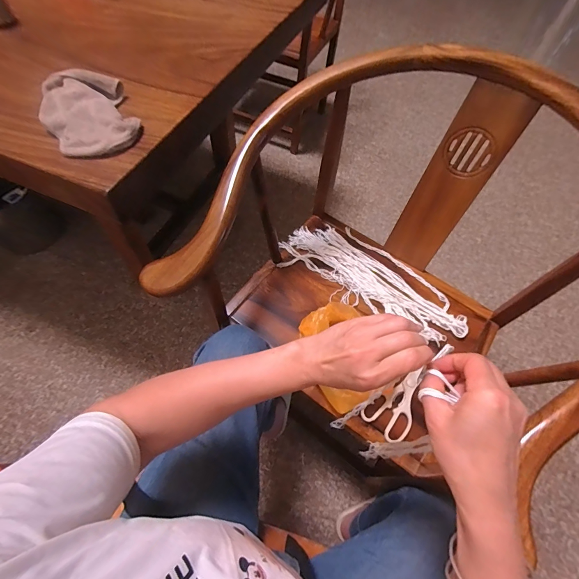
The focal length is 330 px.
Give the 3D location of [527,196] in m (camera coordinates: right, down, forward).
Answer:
(1.193, -0.466, 1.636)

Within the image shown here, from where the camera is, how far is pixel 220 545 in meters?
0.238

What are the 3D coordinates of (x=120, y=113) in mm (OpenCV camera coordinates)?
(-259, -271, 503)

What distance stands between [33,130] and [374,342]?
726mm

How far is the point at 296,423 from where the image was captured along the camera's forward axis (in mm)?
1031

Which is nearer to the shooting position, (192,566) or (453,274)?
(192,566)

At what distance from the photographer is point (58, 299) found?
1.322m

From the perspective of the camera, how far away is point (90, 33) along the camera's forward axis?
27.40 inches

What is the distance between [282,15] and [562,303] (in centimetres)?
141.9

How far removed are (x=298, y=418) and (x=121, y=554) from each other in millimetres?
878

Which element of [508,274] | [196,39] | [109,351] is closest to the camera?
[196,39]

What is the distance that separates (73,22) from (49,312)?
991mm

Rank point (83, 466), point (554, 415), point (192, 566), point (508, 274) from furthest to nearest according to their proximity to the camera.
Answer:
1. point (508, 274)
2. point (554, 415)
3. point (83, 466)
4. point (192, 566)

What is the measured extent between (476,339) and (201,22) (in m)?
0.903

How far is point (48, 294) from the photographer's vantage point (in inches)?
52.48

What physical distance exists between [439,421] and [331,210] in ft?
4.407

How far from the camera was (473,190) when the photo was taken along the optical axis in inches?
25.45

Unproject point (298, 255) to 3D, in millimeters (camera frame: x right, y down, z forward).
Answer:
(23, -85, 812)

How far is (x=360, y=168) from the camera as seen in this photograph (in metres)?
1.696

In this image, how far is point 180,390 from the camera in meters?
0.335

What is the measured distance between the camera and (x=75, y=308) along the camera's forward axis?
1280 millimetres

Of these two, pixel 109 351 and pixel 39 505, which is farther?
pixel 109 351

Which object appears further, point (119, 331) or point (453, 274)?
point (453, 274)
